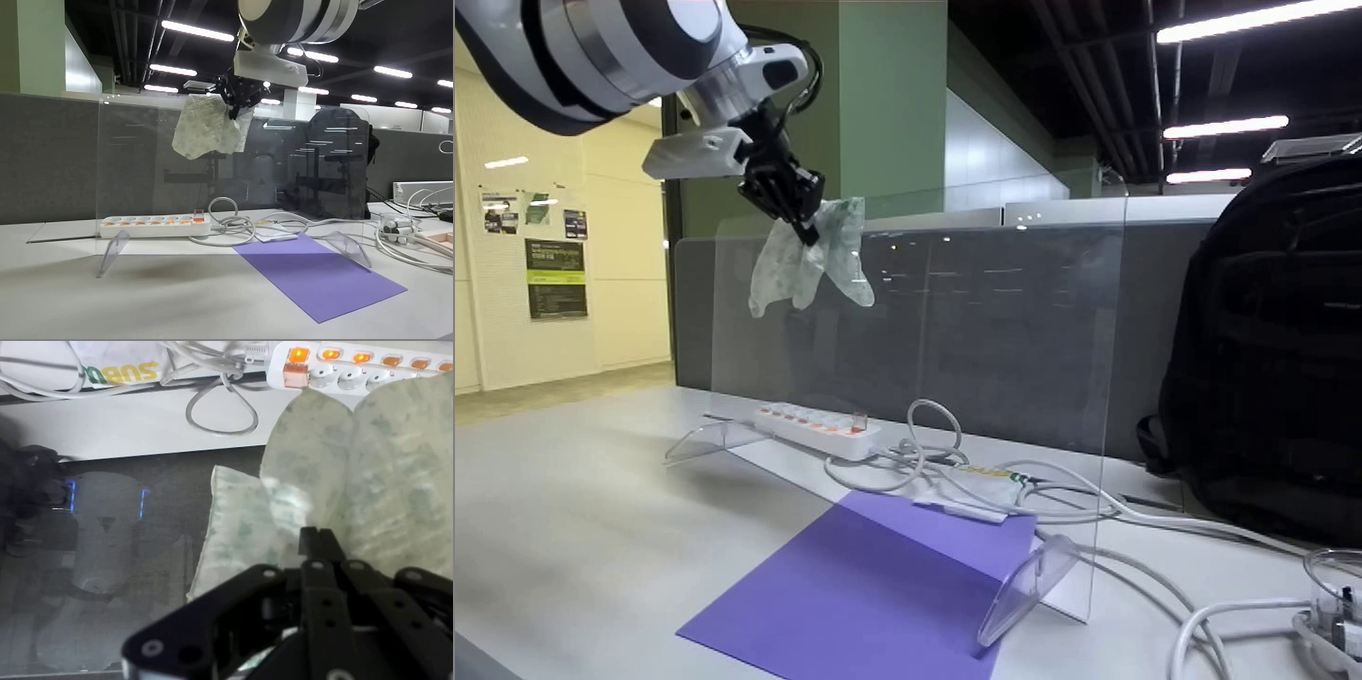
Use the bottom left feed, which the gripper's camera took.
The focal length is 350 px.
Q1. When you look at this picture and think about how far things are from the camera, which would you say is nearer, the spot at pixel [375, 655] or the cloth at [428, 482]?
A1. The spot at pixel [375, 655], I think.

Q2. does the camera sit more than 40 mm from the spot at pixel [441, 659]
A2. Yes.

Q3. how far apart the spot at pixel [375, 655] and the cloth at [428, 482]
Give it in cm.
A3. Around 12.2 cm.

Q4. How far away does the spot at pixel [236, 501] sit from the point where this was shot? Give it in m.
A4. The camera is 0.220 m from the spot at pixel [236, 501].

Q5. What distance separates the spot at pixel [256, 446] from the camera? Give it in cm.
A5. 67.6 cm, roughly.

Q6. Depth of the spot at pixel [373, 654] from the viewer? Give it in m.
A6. 0.084 m from the camera.

